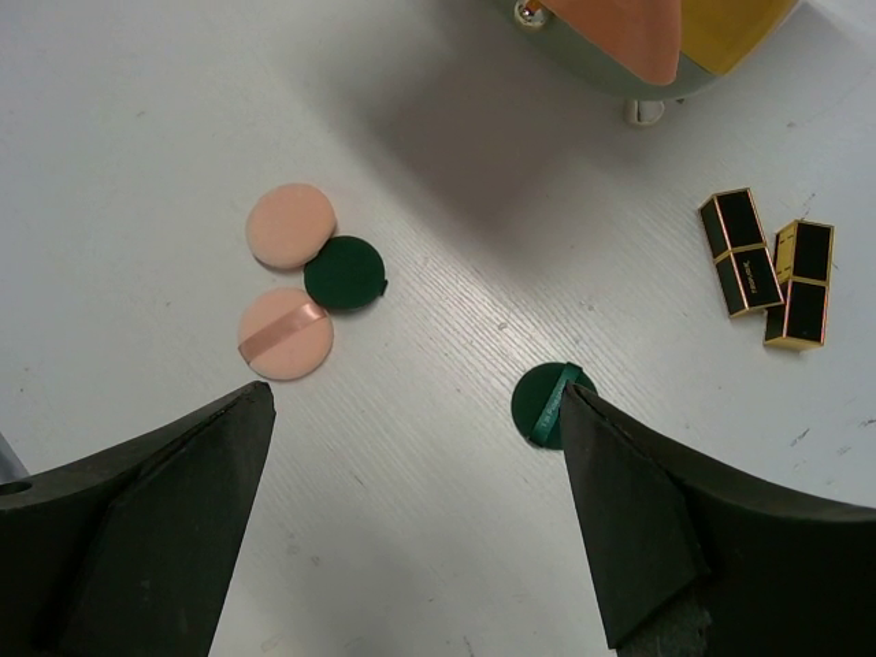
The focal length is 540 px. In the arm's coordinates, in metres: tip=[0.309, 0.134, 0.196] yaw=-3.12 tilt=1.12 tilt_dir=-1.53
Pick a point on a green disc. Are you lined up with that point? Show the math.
Green disc: pixel (345, 277)
Spot straight below the gripper: (441, 431)
Error right in the picture ≈ -0.061 m
Error up in the picture ≈ 0.095 m
Picture right, in the arm's axes = (cos(yaw), sin(yaw)) = (cos(-3.12), sin(-3.12)) = (-1.000, -0.022)
Picture up, in the arm's axes = (-sin(yaw), cos(yaw)) = (0.022, -1.000)
Move = error right · picture right + error up · picture up = -0.061 · (-1.000, -0.022) + 0.095 · (0.022, -1.000) = (0.063, -0.094) m
New position = tip + move = (0.309, 0.134) + (0.063, -0.094) = (0.372, 0.040) m
Distance to move = √(0.063² + (-0.094)²) = 0.113 m
Lined up (within 0.02 m)? 0.113 ≥ 0.02, so no
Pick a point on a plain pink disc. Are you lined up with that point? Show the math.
Plain pink disc: pixel (290, 225)
Spot straight below the gripper: (441, 431)
Error right in the picture ≈ -0.098 m
Error up in the picture ≈ 0.129 m
Picture right, in the arm's axes = (cos(yaw), sin(yaw)) = (cos(-3.12), sin(-3.12)) = (-1.000, -0.022)
Picture up, in the arm's axes = (-sin(yaw), cos(yaw)) = (0.022, -1.000)
Move = error right · picture right + error up · picture up = -0.098 · (-1.000, -0.022) + 0.129 · (0.022, -1.000) = (0.101, -0.127) m
New position = tip + move = (0.309, 0.134) + (0.101, -0.127) = (0.410, 0.007) m
Distance to move = √(0.101² + (-0.127)²) = 0.162 m
Lined up (within 0.02 m)? 0.162 ≥ 0.02, so no
